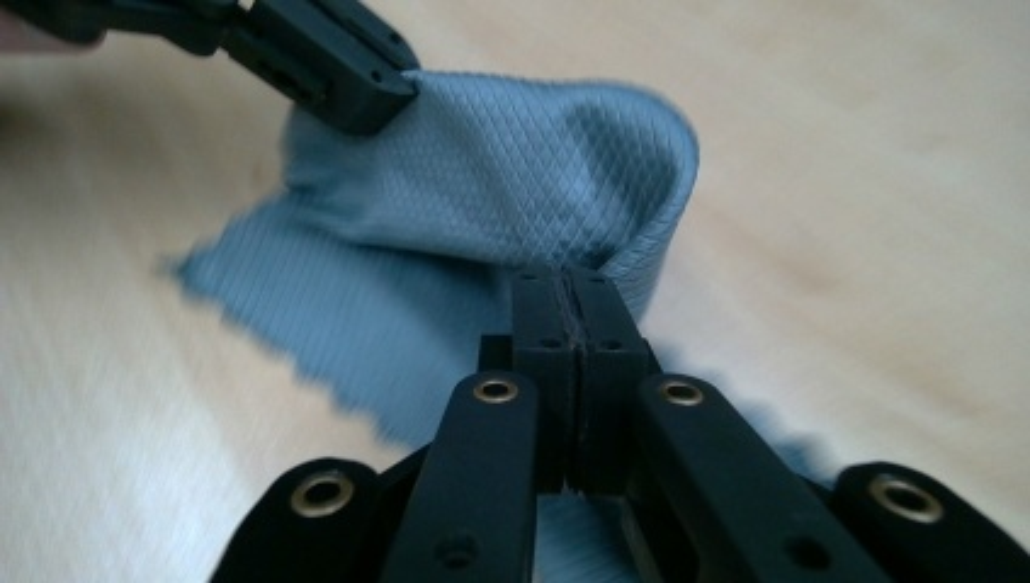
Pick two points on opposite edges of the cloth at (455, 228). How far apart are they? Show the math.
Physical size ~ 10.3 cm
Edges: (334, 392), (563, 84)
Size in the image = sqrt((563 - 334)**2 + (392 - 84)**2) = 384 px
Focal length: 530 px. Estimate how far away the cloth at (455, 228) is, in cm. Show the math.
Distance from the camera = focal length * physical size / size in the image = 530 * 10.3 / 384 = 14.2 cm
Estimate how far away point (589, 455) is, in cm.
8.1
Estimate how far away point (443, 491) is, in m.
0.054
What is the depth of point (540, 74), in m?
0.235
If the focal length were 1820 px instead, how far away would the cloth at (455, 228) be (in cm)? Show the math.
Distance from the camera = focal length * physical size / size in the image = 1820 * 10.3 / 384 = 48.8 cm
